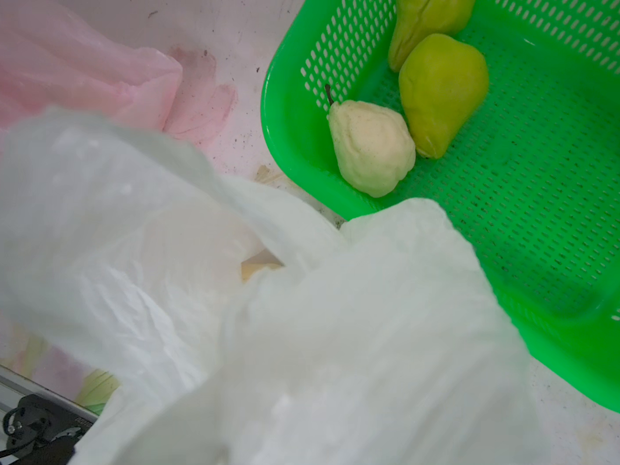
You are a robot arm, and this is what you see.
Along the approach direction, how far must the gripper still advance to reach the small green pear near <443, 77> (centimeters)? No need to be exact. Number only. 20
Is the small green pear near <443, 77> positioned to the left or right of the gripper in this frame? right
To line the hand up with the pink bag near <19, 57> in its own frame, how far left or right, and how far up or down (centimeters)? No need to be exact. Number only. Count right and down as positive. -24, -11
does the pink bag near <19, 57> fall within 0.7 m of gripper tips Yes
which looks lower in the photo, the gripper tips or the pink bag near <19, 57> The gripper tips
